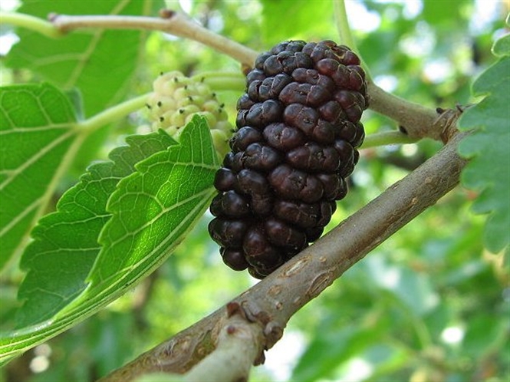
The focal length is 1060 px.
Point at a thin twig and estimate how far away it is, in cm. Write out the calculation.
Location: (160, 24)
Endpoints: (51, 15), (255, 52)
Apparent span = sqrt((255 - 51)^2 + (52 - 15)^2) = 207 px
Real span ≈ 2.6 cm
Distance = focal length * real span / apparent span = 1060 * 2.6 / 207 = 13.3 cm
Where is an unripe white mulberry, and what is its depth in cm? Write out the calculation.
Location: (185, 106)
Endpoints: (153, 87), (231, 133)
Apparent span = sqrt((231 - 153)^2 + (133 - 87)^2) = 91 px
Real span ≈ 1.0 cm
Distance = focal length * real span / apparent span = 1060 * 1.0 / 91 = 11.6 cm
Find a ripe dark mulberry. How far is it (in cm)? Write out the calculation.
Location: (289, 153)
Endpoints: (245, 268), (330, 41)
Apparent span = sqrt((330 - 245)^2 + (268 - 41)^2) = 242 px
Real span ≈ 2.4 cm
Distance = focal length * real span / apparent span = 1060 * 2.4 / 242 = 10.5 cm
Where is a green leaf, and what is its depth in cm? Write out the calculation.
Location: (75, 233)
Endpoints: (18, 327), (138, 136)
Apparent span = sqrt((138 - 18)^2 + (327 - 136)^2) = 226 px
Real span ≈ 2.4 cm
Distance = focal length * real span / apparent span = 1060 * 2.4 / 226 = 11.3 cm
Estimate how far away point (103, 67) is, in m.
0.171
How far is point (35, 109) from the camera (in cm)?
14.2
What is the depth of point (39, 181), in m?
0.145
